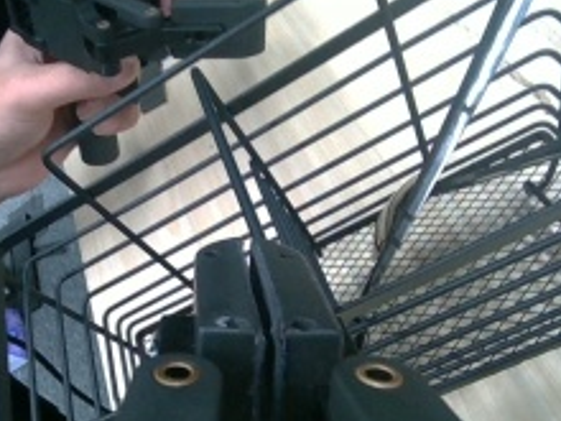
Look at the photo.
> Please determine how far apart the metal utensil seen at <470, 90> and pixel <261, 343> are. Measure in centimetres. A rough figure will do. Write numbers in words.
Thirteen centimetres
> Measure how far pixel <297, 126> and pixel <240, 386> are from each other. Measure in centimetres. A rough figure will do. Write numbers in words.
Twenty-six centimetres
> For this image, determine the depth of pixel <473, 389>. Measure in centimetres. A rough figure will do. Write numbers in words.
Twenty-three centimetres
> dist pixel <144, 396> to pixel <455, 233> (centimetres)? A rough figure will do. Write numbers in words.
Twenty-two centimetres
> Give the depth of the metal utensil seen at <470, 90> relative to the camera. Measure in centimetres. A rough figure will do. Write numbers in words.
Eighteen centimetres
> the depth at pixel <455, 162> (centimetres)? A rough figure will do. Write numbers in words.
Twenty-eight centimetres
